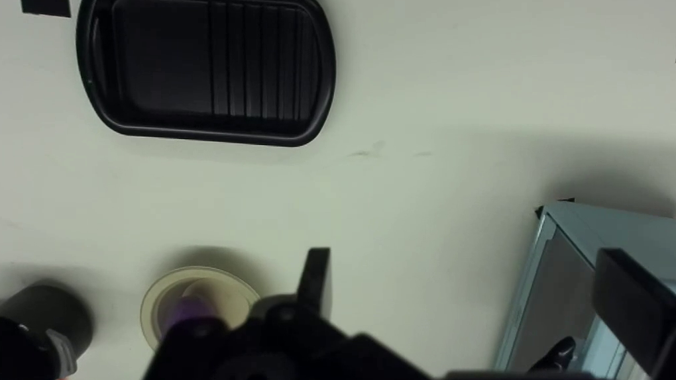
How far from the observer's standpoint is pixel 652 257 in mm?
390

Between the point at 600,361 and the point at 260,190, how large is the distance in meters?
0.380

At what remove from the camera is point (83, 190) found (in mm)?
582

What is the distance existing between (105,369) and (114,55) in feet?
1.359

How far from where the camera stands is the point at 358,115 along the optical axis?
0.528m

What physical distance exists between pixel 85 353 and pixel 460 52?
606 millimetres

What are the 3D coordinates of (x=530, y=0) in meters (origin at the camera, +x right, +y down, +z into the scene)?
(0.191, -0.187, 0.478)

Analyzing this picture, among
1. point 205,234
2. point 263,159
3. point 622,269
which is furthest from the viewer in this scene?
point 205,234

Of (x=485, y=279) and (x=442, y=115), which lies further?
(x=485, y=279)

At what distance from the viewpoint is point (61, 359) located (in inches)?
22.11

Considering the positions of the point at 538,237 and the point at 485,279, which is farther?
the point at 485,279

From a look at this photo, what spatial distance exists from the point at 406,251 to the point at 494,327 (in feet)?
0.509

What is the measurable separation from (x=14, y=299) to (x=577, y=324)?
610mm

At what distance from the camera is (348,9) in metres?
0.494

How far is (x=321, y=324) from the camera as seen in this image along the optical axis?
111 millimetres

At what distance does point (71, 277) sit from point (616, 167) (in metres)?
0.660

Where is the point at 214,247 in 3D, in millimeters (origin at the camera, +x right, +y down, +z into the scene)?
(-148, 70, 594)

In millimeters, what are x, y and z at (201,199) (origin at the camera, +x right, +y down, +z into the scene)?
(-158, 12, 575)

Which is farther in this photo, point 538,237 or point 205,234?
point 205,234

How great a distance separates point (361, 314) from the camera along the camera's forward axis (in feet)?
1.994

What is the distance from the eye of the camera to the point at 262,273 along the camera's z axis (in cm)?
60.0

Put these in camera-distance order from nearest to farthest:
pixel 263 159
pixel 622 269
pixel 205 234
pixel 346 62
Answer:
pixel 622 269 < pixel 346 62 < pixel 263 159 < pixel 205 234

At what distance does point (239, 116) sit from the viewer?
0.536 m
